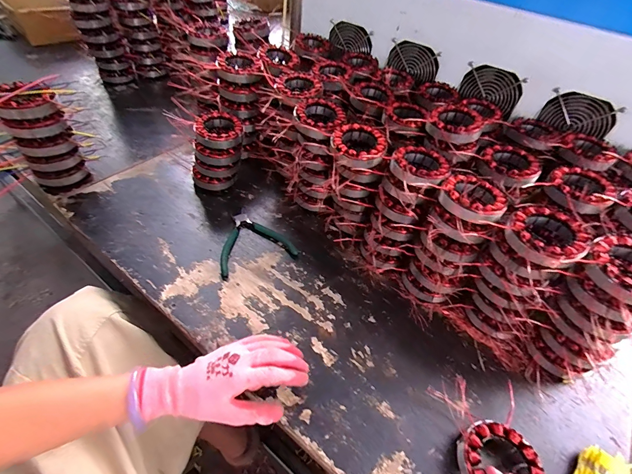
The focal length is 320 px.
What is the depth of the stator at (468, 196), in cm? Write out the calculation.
Endpoints: (441, 185), (503, 214)
Physical size ≈ 9.7 cm
Apparent size = √((503 - 441)² + (214 - 185)²) = 68 px
Distance = focal length · physical size / apparent size = 320 · 9.7 / 68 = 45.6 cm
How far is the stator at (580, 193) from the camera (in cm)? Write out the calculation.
Endpoints: (546, 178), (613, 203)
Physical size ≈ 10.6 cm
Apparent size = √((613 - 546)² + (203 - 178)²) = 72 px
Distance = focal length · physical size / apparent size = 320 · 10.6 / 72 = 47.1 cm
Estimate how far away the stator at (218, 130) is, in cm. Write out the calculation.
Endpoints: (193, 130), (243, 130)
Physical size ≈ 9.3 cm
Apparent size = 243 - 193 = 50 px
Distance = focal length · physical size / apparent size = 320 · 9.3 / 50 = 59.5 cm
